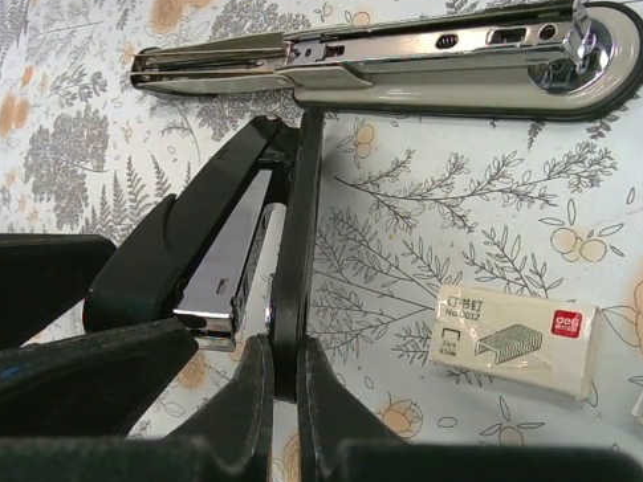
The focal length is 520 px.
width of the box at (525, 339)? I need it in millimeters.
about 29 mm

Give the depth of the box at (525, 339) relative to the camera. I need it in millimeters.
about 179 mm

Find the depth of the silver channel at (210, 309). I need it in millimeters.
about 145 mm

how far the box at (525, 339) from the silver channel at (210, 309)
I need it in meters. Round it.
about 0.11 m

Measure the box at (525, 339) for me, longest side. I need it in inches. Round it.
about 2 in

